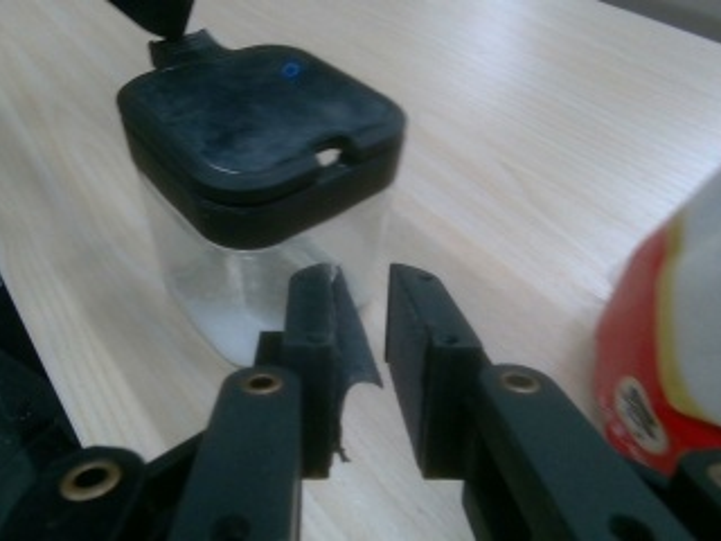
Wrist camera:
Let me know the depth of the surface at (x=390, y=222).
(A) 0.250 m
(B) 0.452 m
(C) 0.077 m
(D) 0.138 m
(A)
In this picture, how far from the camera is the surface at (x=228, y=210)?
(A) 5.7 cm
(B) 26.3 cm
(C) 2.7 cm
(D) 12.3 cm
(D)
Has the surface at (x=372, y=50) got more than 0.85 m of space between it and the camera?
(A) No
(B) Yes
(A)
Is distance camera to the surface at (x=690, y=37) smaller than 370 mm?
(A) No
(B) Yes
(A)
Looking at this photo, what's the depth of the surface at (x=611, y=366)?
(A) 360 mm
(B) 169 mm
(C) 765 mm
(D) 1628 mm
(B)
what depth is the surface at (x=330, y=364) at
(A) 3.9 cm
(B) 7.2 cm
(B)
